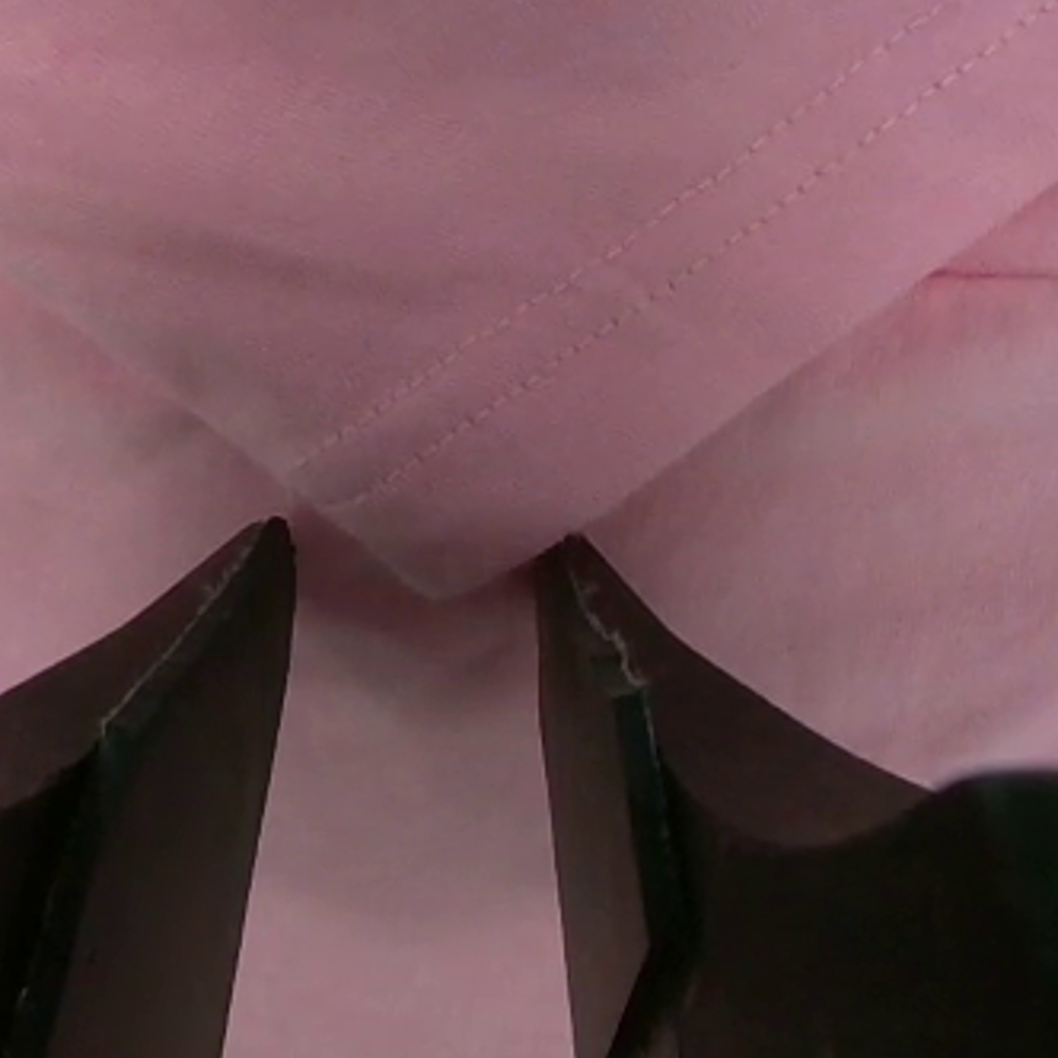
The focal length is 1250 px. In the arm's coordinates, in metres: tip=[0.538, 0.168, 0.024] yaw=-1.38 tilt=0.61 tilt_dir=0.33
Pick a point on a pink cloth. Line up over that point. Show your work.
Pink cloth: at (833, 129)
Spot straight below the gripper: (410, 559)
Gap right in the picture ≈ 0.044 m
Gap up in the picture ≈ 0.052 m
Picture right, in the arm's axes = (cos(yaw), sin(yaw)) = (cos(-1.38), sin(-1.38)) = (0.190, -0.982)
Picture up, in the arm's axes = (-sin(yaw), cos(yaw)) = (0.982, 0.190)
Move = gap right × picture right + gap up × picture up = 0.044 × (0.190, -0.982) + 0.052 × (0.982, 0.190) = (0.059, -0.033) m
New position = tip + move = (0.538, 0.168) + (0.059, -0.033) = (0.597, 0.135) m
Length of the move = √(0.059² + (-0.033)²) = 0.068 m
Lined up before the move (within 0.02 m)? 0.068 ≥ 0.02, so no
